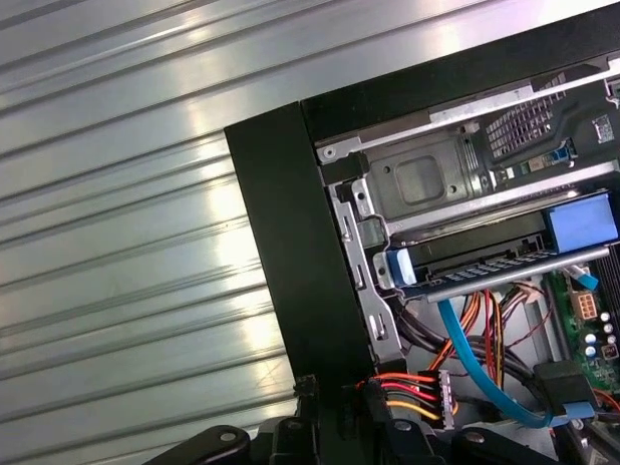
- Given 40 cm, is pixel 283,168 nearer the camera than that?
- yes
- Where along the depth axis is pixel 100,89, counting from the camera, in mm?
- 359 mm
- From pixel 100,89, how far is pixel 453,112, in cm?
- 32.4 cm
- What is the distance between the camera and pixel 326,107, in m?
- 0.169 m
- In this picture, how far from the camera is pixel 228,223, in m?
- 0.352 m
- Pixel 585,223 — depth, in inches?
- 7.0 in
